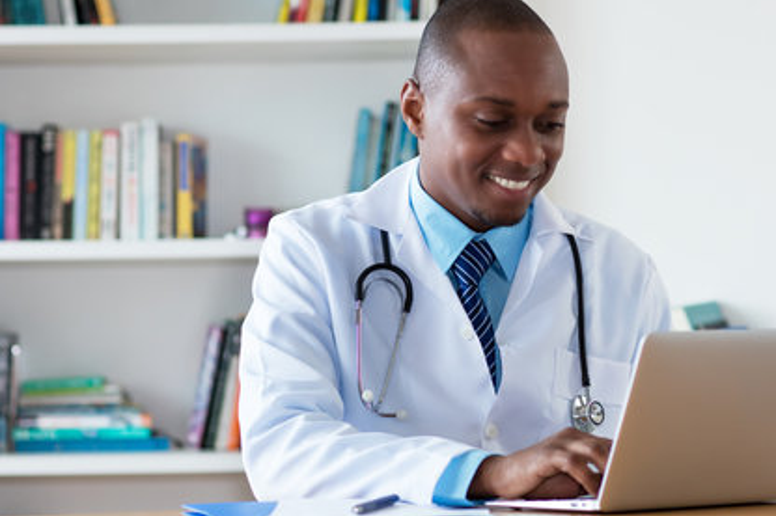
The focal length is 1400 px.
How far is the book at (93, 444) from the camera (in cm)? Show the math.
Opposite edges: (14, 448), (171, 442)
Actual size ≈ 31.7 cm
Apparent size = √((171 - 14)² + (448 - 442)²) = 157 px
Depth = focal length × actual size / apparent size = 1400 × 31.7 / 157 = 282.7 cm
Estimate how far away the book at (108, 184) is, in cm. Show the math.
Opposite edges: (111, 129), (109, 240)
Actual size ≈ 22.9 cm
Apparent size = √((111 - 109)² + (240 - 129)²) = 111 px
Depth = focal length × actual size / apparent size = 1400 × 22.9 / 111 = 288.8 cm
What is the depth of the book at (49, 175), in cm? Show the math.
Opposite edges: (49, 124), (48, 239)
Actual size ≈ 23.8 cm
Apparent size = √((49 - 48)² + (239 - 124)²) = 115 px
Depth = focal length × actual size / apparent size = 1400 × 23.8 / 115 = 289.7 cm
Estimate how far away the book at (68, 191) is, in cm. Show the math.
Opposite edges: (69, 129), (66, 239)
Actual size ≈ 22.7 cm
Apparent size = √((69 - 66)² + (239 - 129)²) = 110 px
Depth = focal length × actual size / apparent size = 1400 × 22.7 / 110 = 288.9 cm
